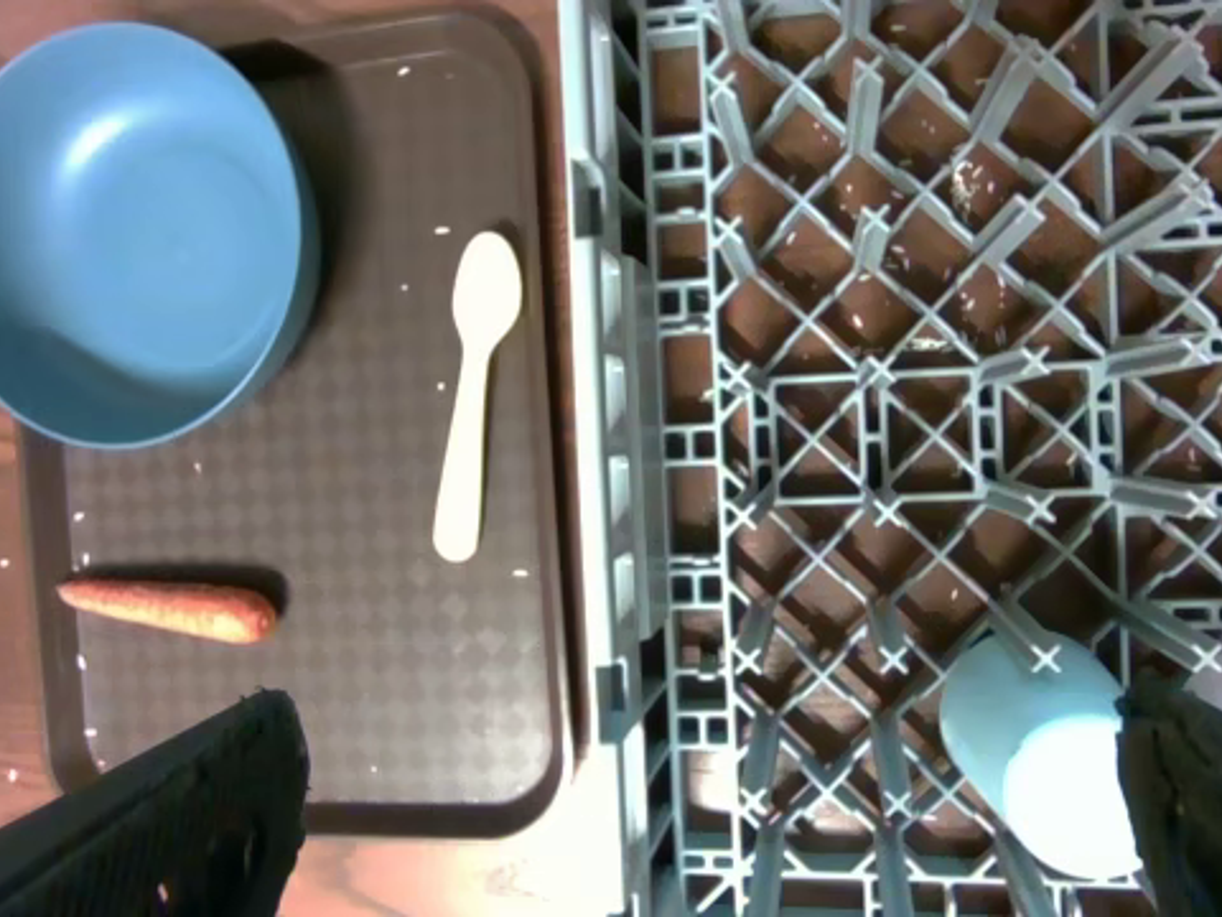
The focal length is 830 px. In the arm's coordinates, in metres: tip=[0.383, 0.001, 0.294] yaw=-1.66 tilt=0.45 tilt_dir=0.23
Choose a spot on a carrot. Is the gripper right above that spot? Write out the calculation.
Carrot: at (220, 612)
Going straight down, the gripper lands at: (791, 532)
Error right in the image ~ -0.286 m
Error up in the image ~ -0.047 m
Image right, in the arm's axes = (cos(yaw), sin(yaw)) = (cos(-1.66), sin(-1.66)) = (-0.089, -0.996)
Image up, in the arm's axes = (-sin(yaw), cos(yaw)) = (0.996, -0.089)
Move = error right * image right + error up * image up = -0.286 * (-0.089, -0.996) + (-0.047) * (0.996, -0.089) = (-0.021, 0.289) m
New position = tip + move = (0.383, 0.001) + (-0.021, 0.289) = (0.362, 0.290) m
Distance to move = sqrt((-0.021)**2 + 0.289**2) = 0.290 m
Lined up (within 0.02 m)? 0.290 >= 0.02, so no
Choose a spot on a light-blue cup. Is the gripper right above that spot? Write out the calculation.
Light-blue cup: at (1027, 724)
Going straight down, the gripper lands at: (791, 532)
Error right in the image ~ 0.085 m
Error up in the image ~ -0.058 m
Image right, in the arm's axes = (cos(yaw), sin(yaw)) = (cos(-1.66), sin(-1.66)) = (-0.089, -0.996)
Image up, in the arm's axes = (-sin(yaw), cos(yaw)) = (0.996, -0.089)
Move = error right * image right + error up * image up = 0.085 * (-0.089, -0.996) + (-0.058) * (0.996, -0.089) = (-0.065, -0.079) m
New position = tip + move = (0.383, 0.001) + (-0.065, -0.079) = (0.318, -0.078) m
Distance to move = sqrt((-0.065)**2 + (-0.079)**2) = 0.102 m
Lined up (within 0.02 m)? 0.102 >= 0.02, so no
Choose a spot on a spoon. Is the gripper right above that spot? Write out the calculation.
Spoon: at (490, 271)
Going straight down, the gripper lands at: (791, 532)
Error right in the image ~ -0.147 m
Error up in the image ~ 0.123 m
Image right, in the arm's axes = (cos(yaw), sin(yaw)) = (cos(-1.66), sin(-1.66)) = (-0.089, -0.996)
Image up, in the arm's axes = (-sin(yaw), cos(yaw)) = (0.996, -0.089)
Move = error right * image right + error up * image up = -0.147 * (-0.089, -0.996) + 0.123 * (0.996, -0.089) = (0.136, 0.135) m
New position = tip + move = (0.383, 0.001) + (0.136, 0.135) = (0.519, 0.136) m
Distance to move = sqrt(0.136**2 + 0.135**2) = 0.192 m
Lined up (within 0.02 m)? 0.192 >= 0.02, so no
